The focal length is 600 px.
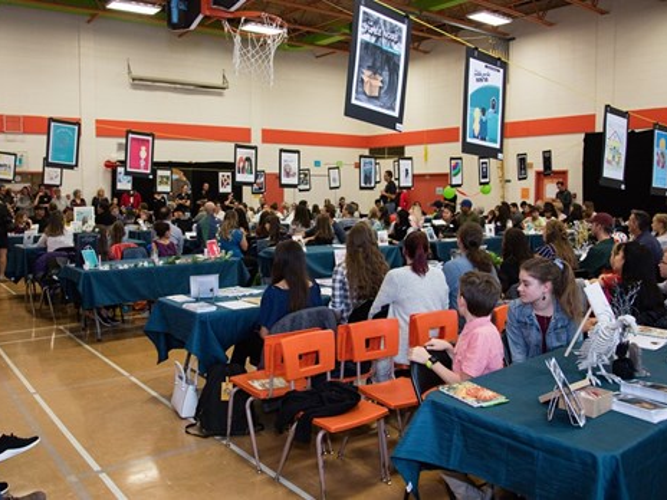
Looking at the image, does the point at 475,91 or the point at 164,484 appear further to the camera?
the point at 475,91

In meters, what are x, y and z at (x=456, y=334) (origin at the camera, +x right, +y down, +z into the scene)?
(0.77, 0.53, 3.86)

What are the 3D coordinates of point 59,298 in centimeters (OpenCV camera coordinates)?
(-405, 71, 868)

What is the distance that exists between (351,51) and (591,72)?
46.3ft

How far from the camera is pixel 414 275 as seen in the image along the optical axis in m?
3.96

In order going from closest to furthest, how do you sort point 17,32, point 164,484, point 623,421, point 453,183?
point 623,421, point 164,484, point 17,32, point 453,183

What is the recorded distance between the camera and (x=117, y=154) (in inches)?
652

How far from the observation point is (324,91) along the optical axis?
69.9 feet

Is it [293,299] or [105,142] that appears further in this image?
[105,142]

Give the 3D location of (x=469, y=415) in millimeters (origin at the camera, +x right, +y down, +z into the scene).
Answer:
(478, 588, 2177)

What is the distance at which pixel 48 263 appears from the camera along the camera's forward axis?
7389 millimetres

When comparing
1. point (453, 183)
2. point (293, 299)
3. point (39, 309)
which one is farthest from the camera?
point (453, 183)

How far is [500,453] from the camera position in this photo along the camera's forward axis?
2.10 meters

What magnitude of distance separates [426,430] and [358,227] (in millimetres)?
2327

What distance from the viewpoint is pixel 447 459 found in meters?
2.25

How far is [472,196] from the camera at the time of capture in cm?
1946

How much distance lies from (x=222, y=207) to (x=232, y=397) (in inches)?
460

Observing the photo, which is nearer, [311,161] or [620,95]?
[620,95]

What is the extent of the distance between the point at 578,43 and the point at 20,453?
16826mm

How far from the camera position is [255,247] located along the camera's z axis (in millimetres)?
9452

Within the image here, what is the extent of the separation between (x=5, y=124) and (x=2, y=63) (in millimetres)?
1516

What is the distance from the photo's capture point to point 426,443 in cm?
229

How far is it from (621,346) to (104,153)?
16.0 m
